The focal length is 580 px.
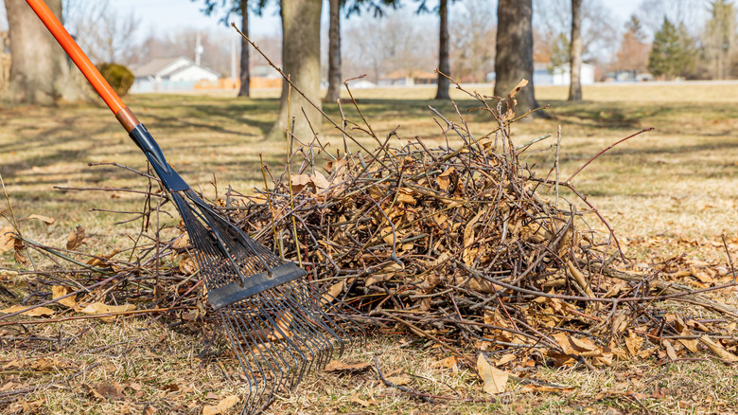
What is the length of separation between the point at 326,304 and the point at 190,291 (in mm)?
608

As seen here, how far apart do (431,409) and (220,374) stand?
0.78m

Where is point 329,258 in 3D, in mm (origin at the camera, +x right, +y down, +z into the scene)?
(-164, 211, 2434)

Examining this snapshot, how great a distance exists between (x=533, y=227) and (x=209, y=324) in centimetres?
148

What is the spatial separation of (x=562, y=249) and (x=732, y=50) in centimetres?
7145

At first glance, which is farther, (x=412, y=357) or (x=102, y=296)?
(x=102, y=296)

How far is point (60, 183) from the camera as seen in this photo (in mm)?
6691

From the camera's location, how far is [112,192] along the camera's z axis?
622cm

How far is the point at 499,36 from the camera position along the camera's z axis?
12086mm

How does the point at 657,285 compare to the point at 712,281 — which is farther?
the point at 712,281

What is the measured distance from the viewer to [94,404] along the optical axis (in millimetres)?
1911

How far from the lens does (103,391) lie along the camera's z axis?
78.0 inches

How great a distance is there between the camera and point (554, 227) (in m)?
2.44

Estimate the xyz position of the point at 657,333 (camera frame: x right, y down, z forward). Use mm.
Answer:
(1148, 500, 2328)

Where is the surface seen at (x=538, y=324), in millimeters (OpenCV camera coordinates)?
(692, 476, 2381)

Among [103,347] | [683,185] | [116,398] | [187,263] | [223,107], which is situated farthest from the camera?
[223,107]

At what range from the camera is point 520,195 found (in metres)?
2.46

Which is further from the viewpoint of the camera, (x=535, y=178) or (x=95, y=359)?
(x=535, y=178)

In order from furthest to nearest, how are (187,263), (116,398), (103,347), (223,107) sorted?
(223,107) > (187,263) > (103,347) > (116,398)

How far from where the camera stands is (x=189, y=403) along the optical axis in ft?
6.33

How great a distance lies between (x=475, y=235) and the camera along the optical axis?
2555 mm

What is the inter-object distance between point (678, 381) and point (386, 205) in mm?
1303

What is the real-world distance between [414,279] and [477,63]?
7830 centimetres
